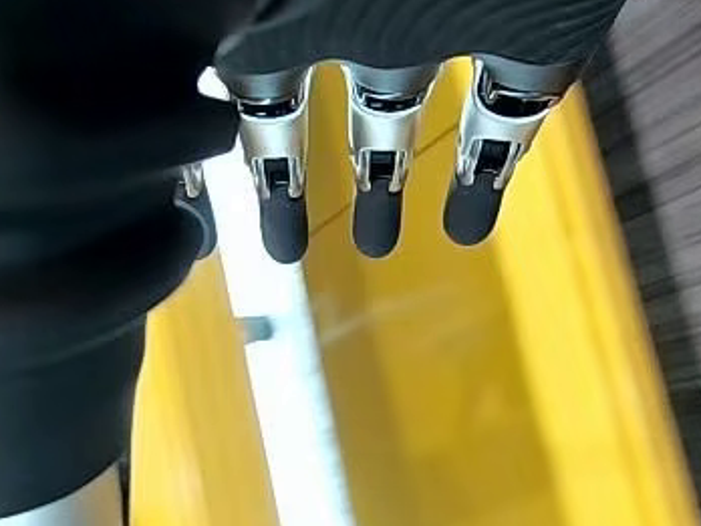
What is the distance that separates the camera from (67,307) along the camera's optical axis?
5.6 cm

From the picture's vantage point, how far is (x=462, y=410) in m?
0.616

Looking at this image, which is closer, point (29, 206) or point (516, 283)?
point (29, 206)

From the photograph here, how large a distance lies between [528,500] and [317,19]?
1.817 feet

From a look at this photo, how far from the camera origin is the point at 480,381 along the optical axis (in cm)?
59.1

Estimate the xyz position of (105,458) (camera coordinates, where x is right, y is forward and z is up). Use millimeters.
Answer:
(-27, 67, -21)

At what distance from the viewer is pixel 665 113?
607mm

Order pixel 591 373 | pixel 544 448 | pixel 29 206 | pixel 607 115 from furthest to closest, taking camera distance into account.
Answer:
pixel 607 115 → pixel 544 448 → pixel 591 373 → pixel 29 206

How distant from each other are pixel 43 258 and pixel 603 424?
1.587ft

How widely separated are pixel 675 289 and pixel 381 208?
51.6cm

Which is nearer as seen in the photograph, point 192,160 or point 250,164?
point 192,160

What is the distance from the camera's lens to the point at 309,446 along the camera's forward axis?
801 millimetres

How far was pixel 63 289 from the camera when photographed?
5.6 centimetres

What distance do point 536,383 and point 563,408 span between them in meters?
0.032

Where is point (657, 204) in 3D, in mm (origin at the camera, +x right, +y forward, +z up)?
(289, 613, 53)

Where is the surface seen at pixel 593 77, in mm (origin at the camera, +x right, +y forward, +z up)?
(242, 664, 182)

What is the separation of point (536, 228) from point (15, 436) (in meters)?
0.484

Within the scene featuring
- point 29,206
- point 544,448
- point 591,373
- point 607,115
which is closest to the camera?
point 29,206

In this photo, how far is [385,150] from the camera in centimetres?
16.0

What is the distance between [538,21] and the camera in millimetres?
89

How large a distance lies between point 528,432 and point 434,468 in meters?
0.150

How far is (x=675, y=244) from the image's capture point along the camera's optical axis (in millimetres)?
599
